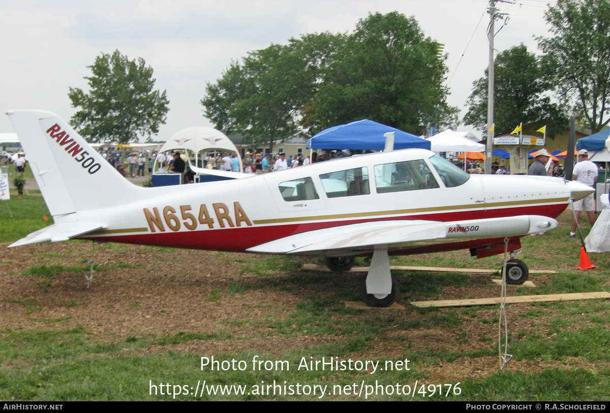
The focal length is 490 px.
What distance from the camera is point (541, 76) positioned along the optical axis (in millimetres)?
45188

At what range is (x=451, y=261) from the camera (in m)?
9.53

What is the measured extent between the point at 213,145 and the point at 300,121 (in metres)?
42.3

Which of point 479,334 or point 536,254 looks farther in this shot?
point 536,254

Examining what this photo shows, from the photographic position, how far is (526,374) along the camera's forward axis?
14.1ft

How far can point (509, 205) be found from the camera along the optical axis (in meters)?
7.21

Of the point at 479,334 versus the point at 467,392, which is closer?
the point at 467,392

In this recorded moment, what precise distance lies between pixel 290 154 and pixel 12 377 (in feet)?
241

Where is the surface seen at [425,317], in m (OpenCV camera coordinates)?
(1.55, 1.42, 6.29)

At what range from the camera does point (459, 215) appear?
23.3 feet

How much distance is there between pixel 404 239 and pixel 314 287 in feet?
8.61

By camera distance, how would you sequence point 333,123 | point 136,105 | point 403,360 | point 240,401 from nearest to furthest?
point 240,401
point 403,360
point 333,123
point 136,105

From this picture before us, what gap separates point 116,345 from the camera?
5207mm

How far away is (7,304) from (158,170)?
2287 centimetres

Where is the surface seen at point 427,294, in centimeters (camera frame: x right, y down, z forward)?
(183, 132, 734)

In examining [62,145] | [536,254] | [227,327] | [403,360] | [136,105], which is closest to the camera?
[403,360]

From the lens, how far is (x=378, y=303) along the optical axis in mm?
6738

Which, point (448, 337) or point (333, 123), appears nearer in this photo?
point (448, 337)

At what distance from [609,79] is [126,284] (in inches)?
1843

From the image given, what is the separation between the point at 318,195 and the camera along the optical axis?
7.14 meters

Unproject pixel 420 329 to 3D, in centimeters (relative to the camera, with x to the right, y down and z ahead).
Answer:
(138, 147, 588)

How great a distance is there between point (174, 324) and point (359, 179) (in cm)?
320

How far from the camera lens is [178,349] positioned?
5191mm
